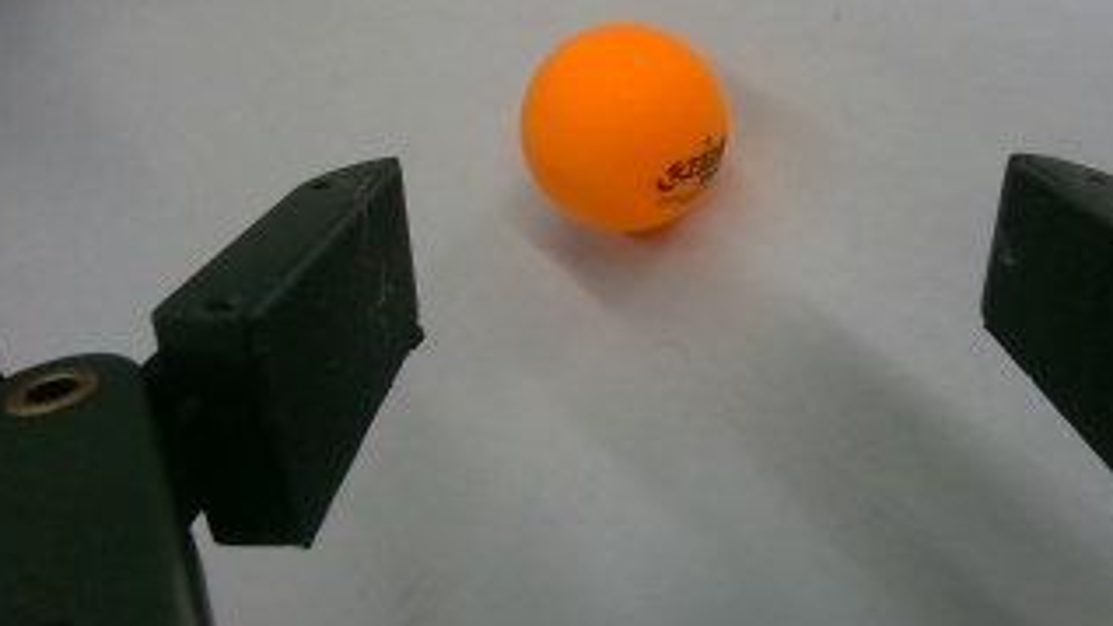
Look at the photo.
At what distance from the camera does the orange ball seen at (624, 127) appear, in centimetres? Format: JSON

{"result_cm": 13.0}

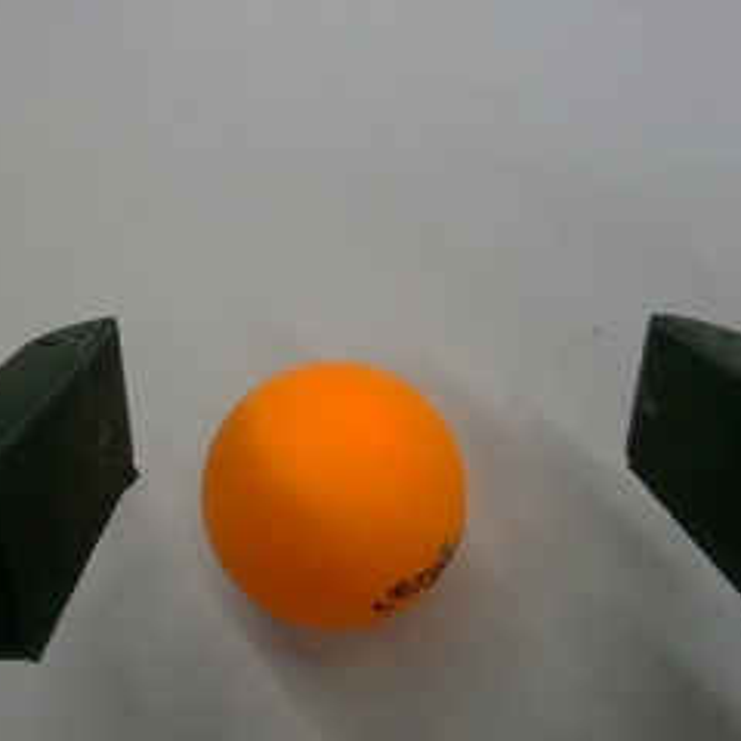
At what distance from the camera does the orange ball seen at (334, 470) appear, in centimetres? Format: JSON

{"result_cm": 8.6}

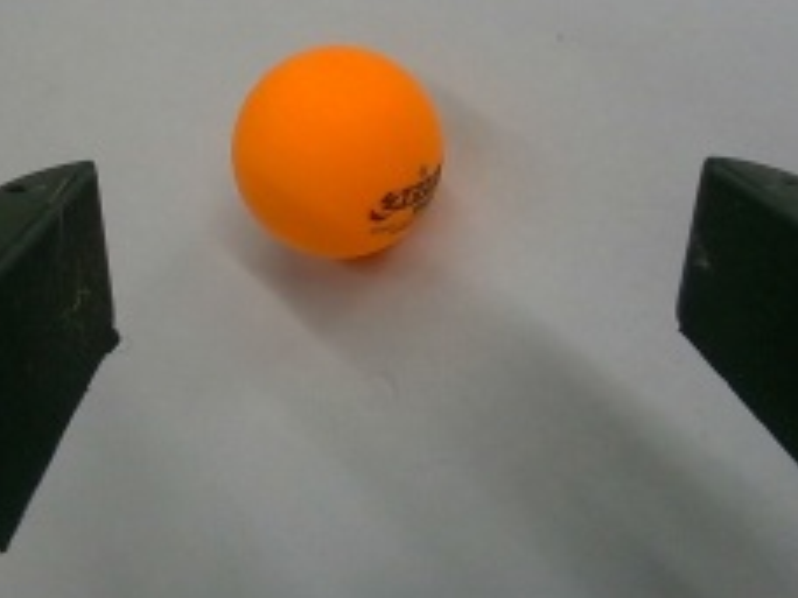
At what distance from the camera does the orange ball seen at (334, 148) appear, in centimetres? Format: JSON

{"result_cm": 12.6}

